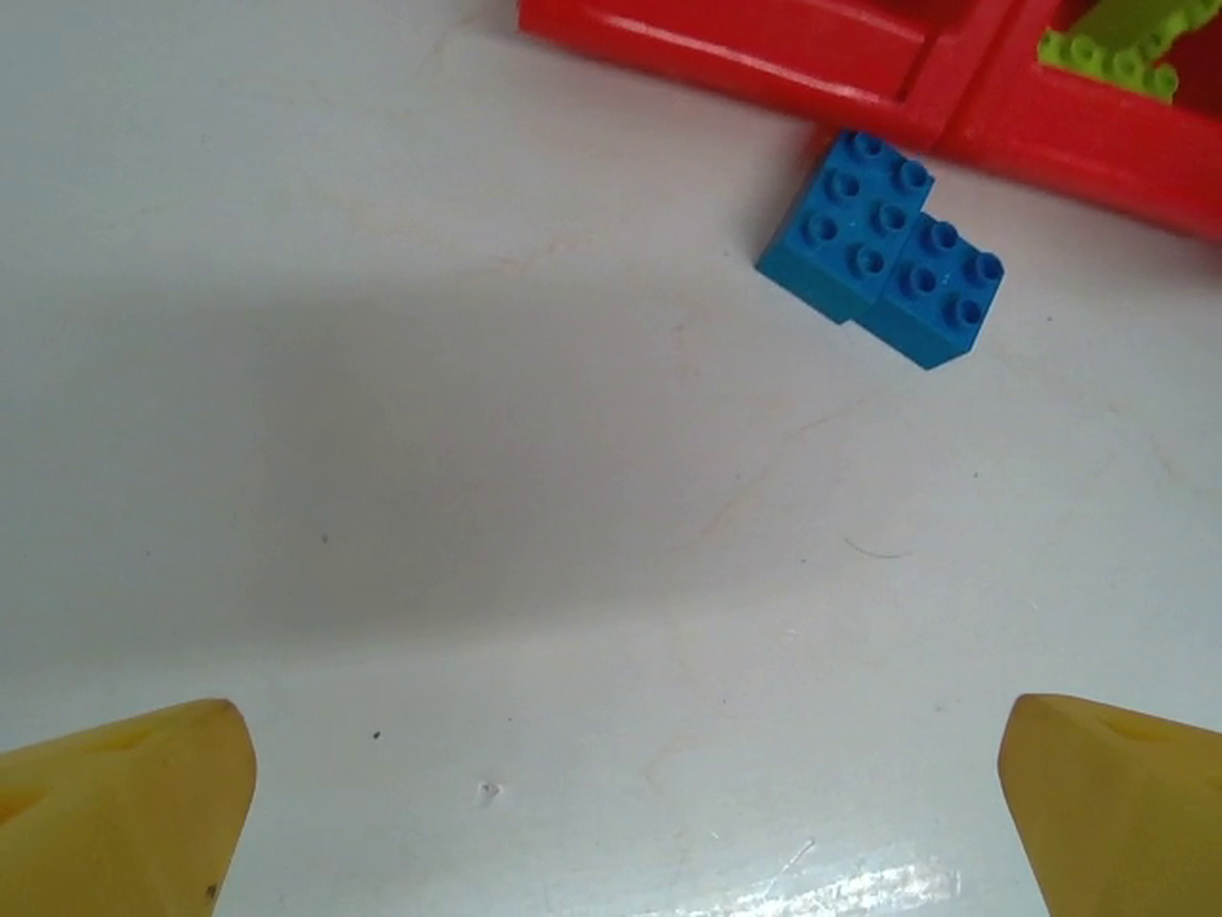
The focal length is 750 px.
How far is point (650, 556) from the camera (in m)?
0.20
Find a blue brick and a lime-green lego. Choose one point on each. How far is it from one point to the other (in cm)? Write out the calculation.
Blue brick: pixel (833, 253), depth: about 20.6 cm
Lime-green lego: pixel (1079, 56), depth: about 22.2 cm
Offset in the image plane: about 10.1 cm
Depth offset = 22.2 - 20.6 = 1.6 cm
Straight-line distance = sqrt(offset in the image plane^2 + depth offset^2) = sqrt(10.1^2 + 1.6^2) = 10.2 cm
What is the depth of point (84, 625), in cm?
16.7
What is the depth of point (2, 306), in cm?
17.5
